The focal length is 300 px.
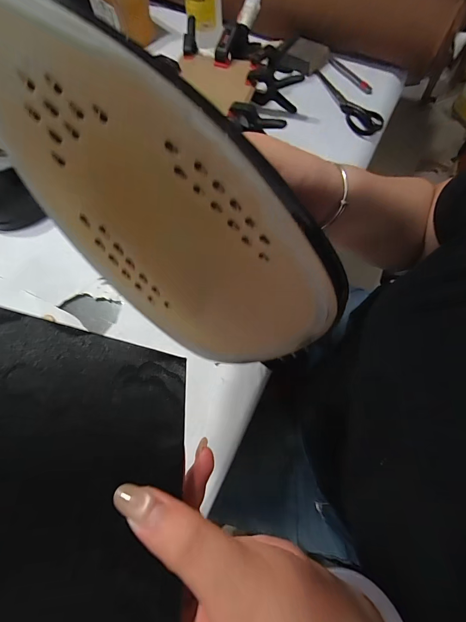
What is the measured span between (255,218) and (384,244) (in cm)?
26.1

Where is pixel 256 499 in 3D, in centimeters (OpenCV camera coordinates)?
(4.0, 31.5, 51.1)

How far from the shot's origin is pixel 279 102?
1.935 ft

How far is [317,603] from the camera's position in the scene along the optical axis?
13.5 cm

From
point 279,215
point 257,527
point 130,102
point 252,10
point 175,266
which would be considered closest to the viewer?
point 130,102

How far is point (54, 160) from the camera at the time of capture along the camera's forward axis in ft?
0.416

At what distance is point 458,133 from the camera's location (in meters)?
1.522

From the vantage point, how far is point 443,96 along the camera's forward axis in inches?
64.01

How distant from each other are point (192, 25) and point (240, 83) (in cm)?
15.7

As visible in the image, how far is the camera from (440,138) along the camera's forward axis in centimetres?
155.6

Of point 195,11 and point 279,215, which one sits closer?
point 279,215

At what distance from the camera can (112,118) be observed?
114 mm

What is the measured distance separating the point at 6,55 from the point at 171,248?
0.088 metres

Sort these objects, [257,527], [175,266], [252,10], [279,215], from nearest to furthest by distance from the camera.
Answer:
1. [279,215]
2. [175,266]
3. [257,527]
4. [252,10]

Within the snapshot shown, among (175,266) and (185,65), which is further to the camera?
(185,65)

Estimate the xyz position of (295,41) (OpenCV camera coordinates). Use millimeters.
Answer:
(126, -541, 612)

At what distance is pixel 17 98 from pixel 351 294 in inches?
24.53

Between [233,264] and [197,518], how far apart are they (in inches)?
4.52

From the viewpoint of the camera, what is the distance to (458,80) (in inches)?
62.52

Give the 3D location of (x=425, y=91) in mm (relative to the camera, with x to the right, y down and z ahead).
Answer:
(998, -1136, 1580)

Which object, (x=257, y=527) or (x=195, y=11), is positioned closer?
(x=257, y=527)

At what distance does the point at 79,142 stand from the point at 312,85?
0.685 metres

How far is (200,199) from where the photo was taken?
5.23 inches
